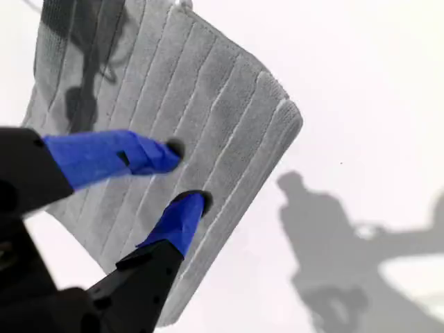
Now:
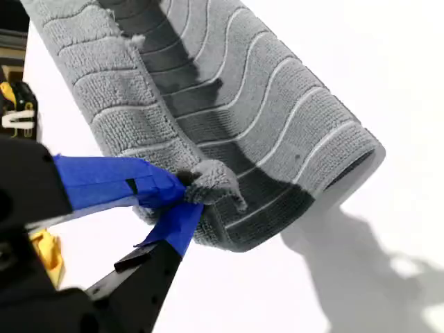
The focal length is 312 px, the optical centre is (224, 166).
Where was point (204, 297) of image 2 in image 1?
out of view
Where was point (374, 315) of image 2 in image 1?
out of view
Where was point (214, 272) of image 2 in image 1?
out of view
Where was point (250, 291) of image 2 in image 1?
out of view
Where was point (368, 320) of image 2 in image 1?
out of view
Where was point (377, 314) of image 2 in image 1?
out of view
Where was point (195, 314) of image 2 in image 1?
out of view
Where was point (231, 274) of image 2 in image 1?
out of view
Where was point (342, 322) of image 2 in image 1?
out of view
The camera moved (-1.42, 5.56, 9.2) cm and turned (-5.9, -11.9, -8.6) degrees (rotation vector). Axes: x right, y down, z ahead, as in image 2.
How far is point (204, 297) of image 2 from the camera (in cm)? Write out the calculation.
In image 1: out of view, so can't triangulate
Depth by eye ≈ 27.8 cm
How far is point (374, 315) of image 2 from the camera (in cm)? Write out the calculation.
In image 1: out of view, so can't triangulate
Depth by eye ≈ 17.7 cm
